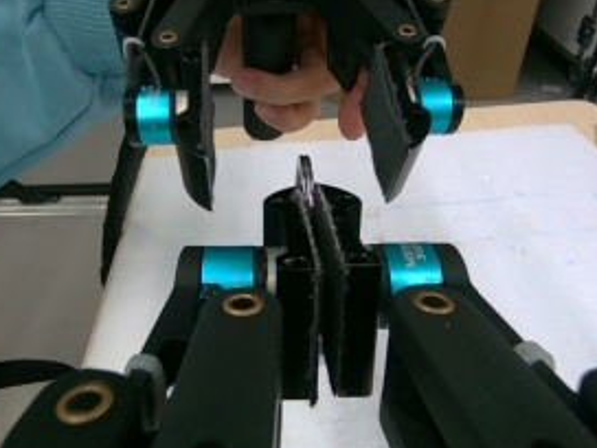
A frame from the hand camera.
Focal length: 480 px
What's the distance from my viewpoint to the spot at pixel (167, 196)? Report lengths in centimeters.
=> about 51.0 centimeters
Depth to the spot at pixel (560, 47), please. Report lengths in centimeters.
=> about 230.2 centimeters
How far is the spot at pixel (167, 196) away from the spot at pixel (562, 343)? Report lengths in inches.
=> about 15.0 inches
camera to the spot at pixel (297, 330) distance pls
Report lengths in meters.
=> about 0.087 meters
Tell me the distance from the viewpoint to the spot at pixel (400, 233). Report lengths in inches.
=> about 17.7 inches
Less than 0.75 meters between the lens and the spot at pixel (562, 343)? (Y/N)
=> Y
